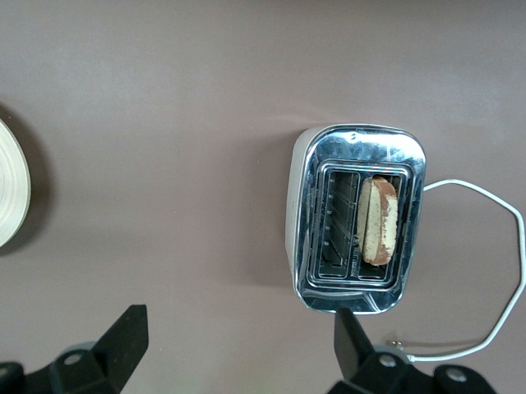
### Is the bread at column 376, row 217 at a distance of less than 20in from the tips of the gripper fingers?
Yes.

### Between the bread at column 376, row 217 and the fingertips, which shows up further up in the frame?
The bread at column 376, row 217.

